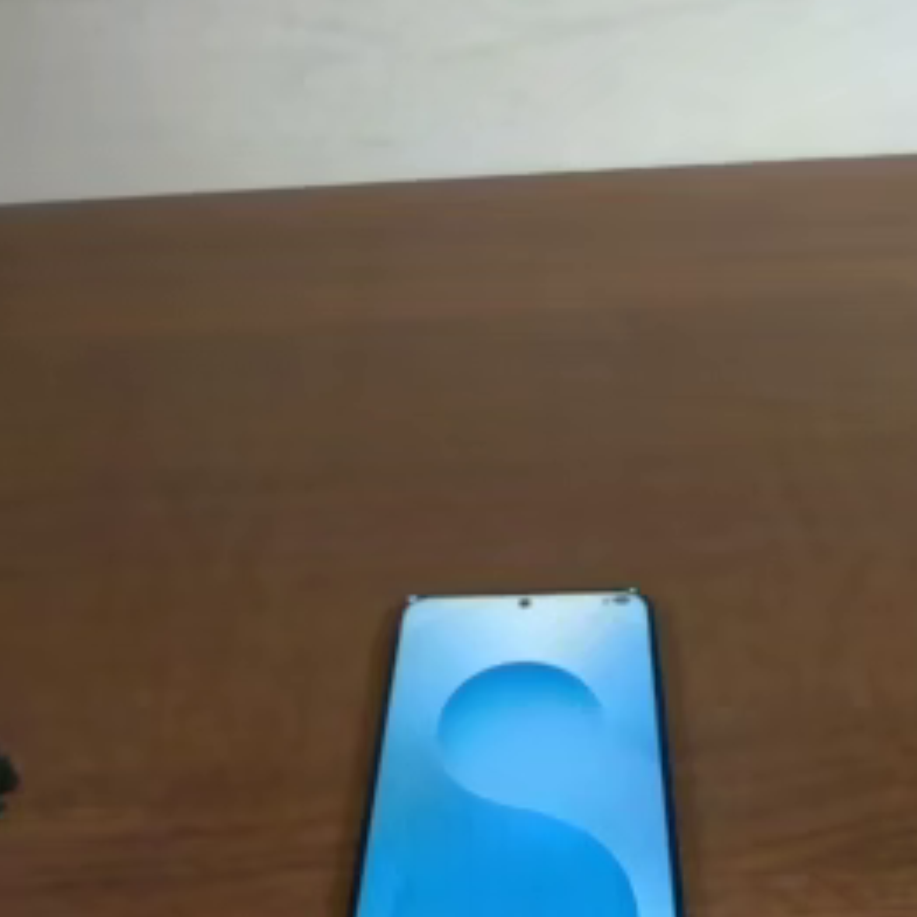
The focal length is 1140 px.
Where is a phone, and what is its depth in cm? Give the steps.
Location: (516, 859)
Endpoints: (376, 775), (666, 775)
Size in pixels = 666 - 376 = 290 px
Physical size ~ 7.5 cm
Depth = focal length * physical size / size in pixels = 1140 * 7.5 / 290 = 29.5 cm
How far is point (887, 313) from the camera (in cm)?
48.0
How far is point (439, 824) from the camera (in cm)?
28.0
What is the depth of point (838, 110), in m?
0.62
